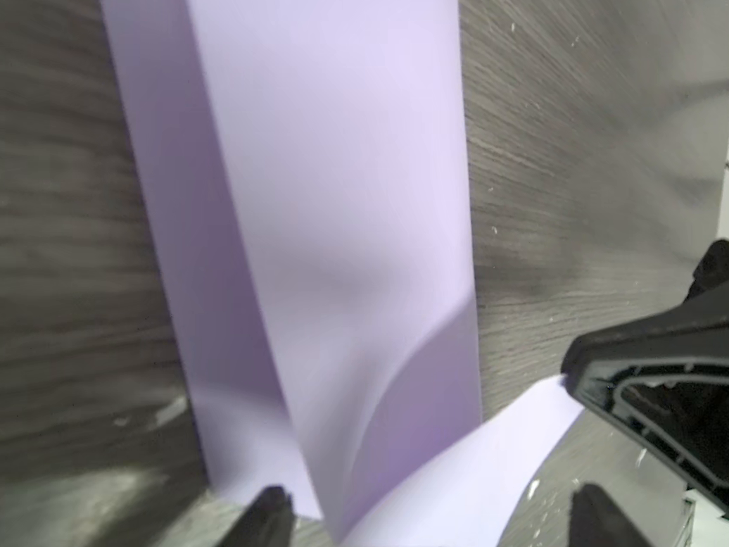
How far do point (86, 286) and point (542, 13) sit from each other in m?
0.178

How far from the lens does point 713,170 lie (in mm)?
497

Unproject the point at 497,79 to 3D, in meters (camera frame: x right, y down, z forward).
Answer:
(0.048, -0.065, 0.160)

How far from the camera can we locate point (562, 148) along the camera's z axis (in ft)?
0.671

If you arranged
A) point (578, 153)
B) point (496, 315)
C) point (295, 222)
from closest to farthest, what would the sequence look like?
1. point (295, 222)
2. point (496, 315)
3. point (578, 153)

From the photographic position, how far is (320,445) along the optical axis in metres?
0.121

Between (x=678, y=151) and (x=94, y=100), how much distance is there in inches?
16.92

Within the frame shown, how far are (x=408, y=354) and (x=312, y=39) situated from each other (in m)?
0.083

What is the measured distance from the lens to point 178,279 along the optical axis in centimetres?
9.5

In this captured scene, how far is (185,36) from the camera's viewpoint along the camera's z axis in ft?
0.290

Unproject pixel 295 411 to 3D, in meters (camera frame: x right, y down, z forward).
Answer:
(-0.015, 0.030, 0.115)

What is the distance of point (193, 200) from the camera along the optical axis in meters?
0.094

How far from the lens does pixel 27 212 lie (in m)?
0.078

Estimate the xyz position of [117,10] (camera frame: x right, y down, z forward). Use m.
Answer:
(-0.040, -0.041, 0.081)

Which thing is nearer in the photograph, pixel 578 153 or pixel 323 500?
pixel 323 500

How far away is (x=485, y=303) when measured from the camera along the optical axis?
0.573 feet

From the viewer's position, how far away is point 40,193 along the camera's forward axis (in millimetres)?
79

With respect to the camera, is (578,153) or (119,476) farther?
(578,153)

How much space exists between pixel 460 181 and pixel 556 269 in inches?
3.69

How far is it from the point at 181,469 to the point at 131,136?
6.1cm

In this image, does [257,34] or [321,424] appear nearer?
[257,34]

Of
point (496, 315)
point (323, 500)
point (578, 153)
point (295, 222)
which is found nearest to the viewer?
point (295, 222)
